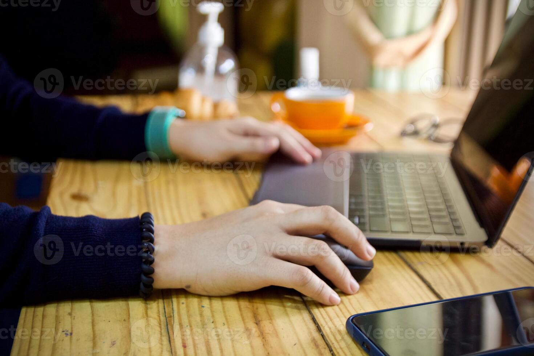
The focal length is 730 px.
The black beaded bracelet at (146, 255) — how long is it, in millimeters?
About 76 mm, I think.
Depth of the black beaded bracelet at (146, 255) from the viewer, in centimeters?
Roughly 64.6 cm.
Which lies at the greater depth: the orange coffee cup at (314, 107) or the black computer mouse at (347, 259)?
It's the orange coffee cup.
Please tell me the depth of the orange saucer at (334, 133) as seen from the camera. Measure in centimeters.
It's 98.5 cm away.
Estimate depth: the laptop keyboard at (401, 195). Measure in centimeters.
The laptop keyboard at (401, 195) sits about 78.3 cm away.
